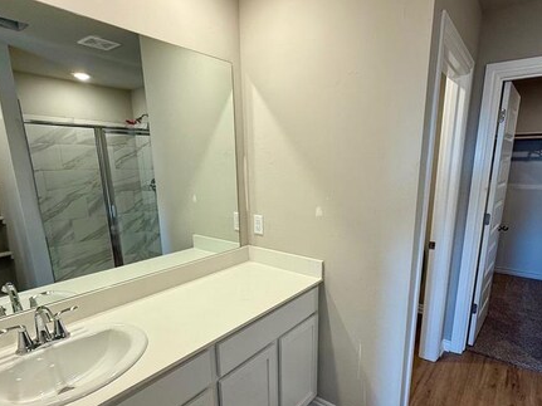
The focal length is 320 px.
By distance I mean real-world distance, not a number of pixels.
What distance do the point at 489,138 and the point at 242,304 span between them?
1.97 meters

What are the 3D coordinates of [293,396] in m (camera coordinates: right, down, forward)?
(0.12, 1.03, 1.60)

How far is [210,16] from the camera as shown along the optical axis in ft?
5.99

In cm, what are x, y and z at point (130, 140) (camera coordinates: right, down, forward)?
(-64, -28, 161)

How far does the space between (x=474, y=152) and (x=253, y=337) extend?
194 centimetres

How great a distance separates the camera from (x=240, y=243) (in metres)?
2.05

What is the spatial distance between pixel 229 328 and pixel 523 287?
13.1 feet

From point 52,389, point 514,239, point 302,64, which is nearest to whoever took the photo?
point 52,389

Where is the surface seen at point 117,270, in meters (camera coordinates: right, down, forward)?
(-0.70, 0.33, 1.54)

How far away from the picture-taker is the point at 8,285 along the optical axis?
1174mm

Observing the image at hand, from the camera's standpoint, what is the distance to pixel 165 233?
1.76m

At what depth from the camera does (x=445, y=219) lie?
2.12 metres

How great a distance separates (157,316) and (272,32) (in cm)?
152

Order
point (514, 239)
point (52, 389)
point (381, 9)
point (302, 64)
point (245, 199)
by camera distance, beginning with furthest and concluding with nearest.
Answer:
point (514, 239) → point (245, 199) → point (302, 64) → point (381, 9) → point (52, 389)

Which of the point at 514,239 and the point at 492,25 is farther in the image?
the point at 514,239

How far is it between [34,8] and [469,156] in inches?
95.2

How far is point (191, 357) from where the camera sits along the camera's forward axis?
1.09 meters

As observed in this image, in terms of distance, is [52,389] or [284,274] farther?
[284,274]

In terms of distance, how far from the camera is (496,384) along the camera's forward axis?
1966mm

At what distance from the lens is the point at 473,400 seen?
1831mm

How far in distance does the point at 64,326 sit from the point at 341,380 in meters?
1.37

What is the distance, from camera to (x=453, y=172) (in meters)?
2.11

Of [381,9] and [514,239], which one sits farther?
[514,239]
